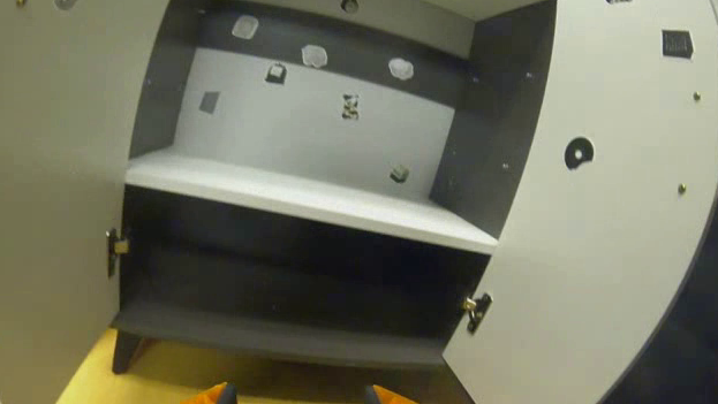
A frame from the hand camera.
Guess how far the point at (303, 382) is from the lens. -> 0.474 m
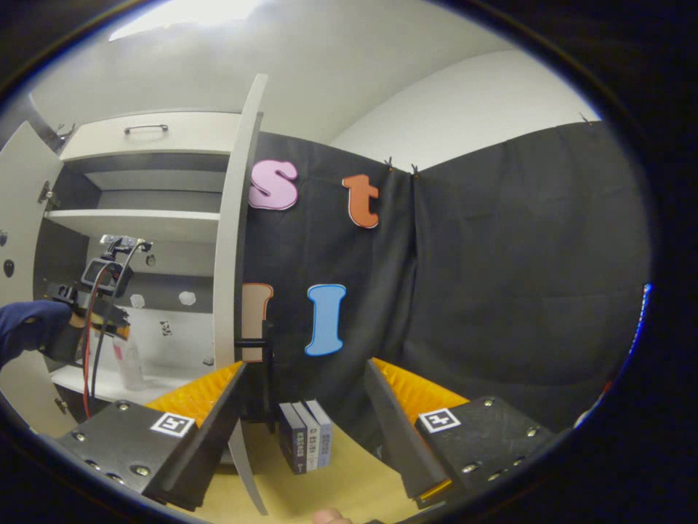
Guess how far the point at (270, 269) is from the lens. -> 0.743 m
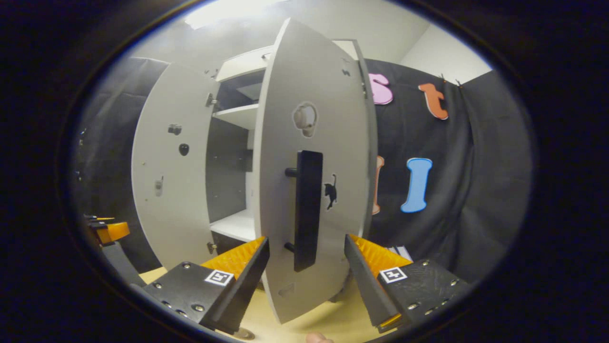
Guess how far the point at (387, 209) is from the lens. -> 0.670 m
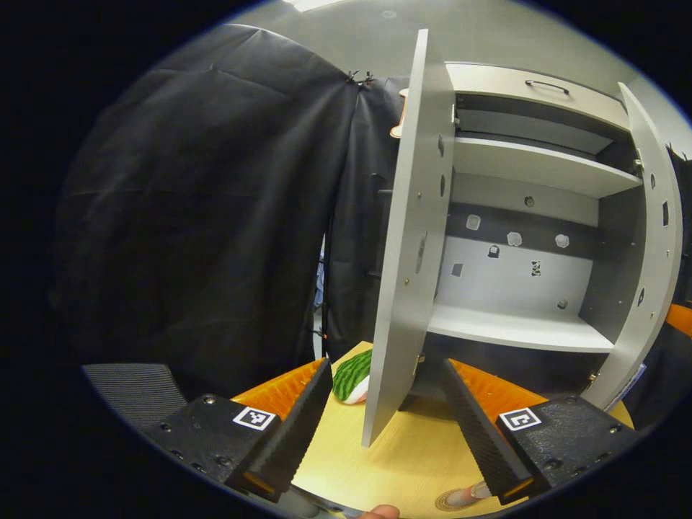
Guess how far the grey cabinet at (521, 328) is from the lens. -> 0.386 m
